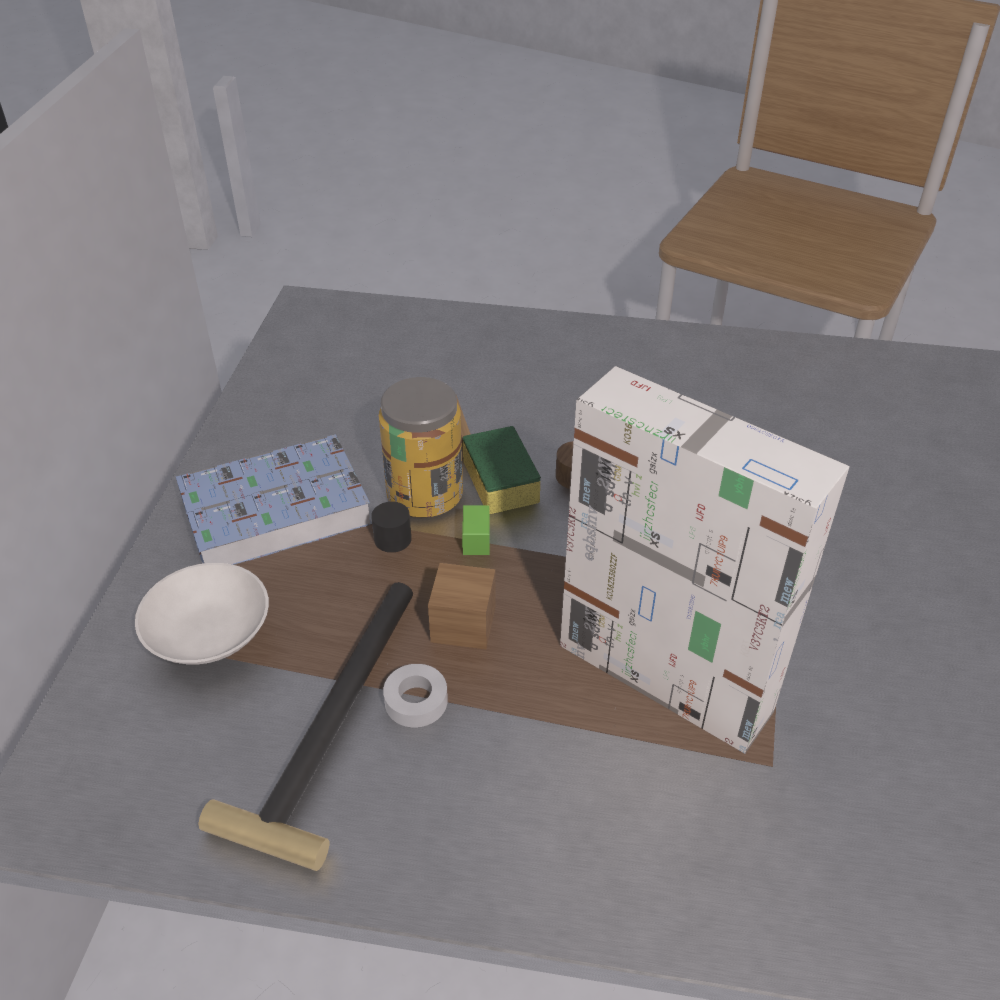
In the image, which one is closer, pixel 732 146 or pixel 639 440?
pixel 639 440

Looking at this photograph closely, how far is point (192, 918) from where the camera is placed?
150.5 centimetres

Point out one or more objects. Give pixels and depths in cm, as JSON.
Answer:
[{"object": "book", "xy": [273, 501], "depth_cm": 116.0}, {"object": "bowl", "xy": [201, 613], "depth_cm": 108.2}]

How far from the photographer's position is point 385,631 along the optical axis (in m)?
1.043

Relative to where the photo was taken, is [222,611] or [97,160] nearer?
[222,611]

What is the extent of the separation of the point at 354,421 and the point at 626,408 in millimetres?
563

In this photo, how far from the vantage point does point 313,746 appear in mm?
942

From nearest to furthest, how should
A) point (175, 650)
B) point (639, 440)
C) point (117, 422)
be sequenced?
1. point (639, 440)
2. point (175, 650)
3. point (117, 422)

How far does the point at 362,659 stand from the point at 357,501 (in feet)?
0.702

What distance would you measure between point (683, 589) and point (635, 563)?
1.89 inches

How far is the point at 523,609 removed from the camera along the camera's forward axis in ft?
3.581

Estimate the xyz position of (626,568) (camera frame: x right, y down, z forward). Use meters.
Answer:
(0.111, 0.060, 0.921)

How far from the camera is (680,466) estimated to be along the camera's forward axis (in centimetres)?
81.0

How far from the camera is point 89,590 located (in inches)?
53.73

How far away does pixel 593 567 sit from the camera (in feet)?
3.115

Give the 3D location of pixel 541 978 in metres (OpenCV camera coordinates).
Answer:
(0.057, 0.660, 1.445)

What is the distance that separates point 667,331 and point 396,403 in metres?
0.505

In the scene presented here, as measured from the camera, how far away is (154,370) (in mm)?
1478
